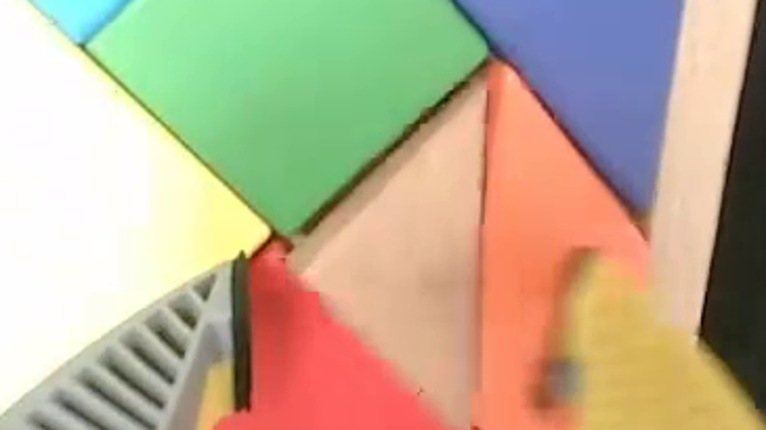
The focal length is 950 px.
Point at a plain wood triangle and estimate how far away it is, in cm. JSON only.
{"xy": [391, 261], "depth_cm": 12.7}
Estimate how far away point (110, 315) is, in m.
0.13
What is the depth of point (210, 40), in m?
0.12
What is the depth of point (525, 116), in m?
0.12
